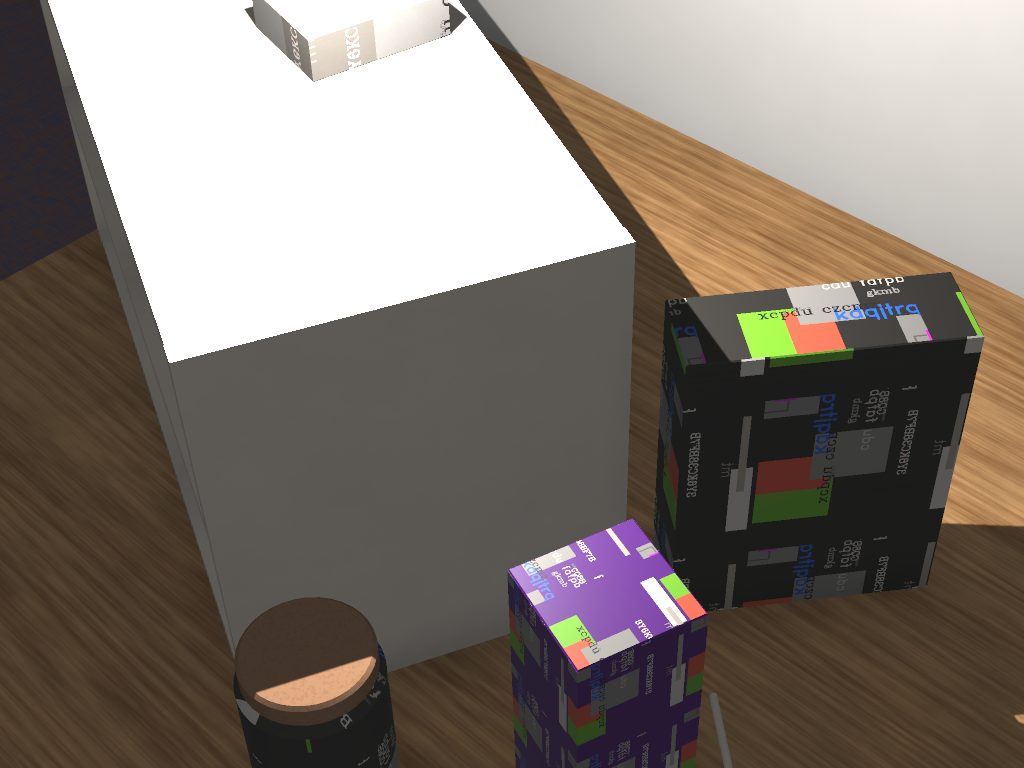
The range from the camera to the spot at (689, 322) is 86 centimetres.
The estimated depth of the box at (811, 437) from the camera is 89 centimetres.
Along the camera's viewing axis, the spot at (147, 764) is 91 centimetres out.
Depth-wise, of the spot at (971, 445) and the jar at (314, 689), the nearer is the jar at (314, 689).
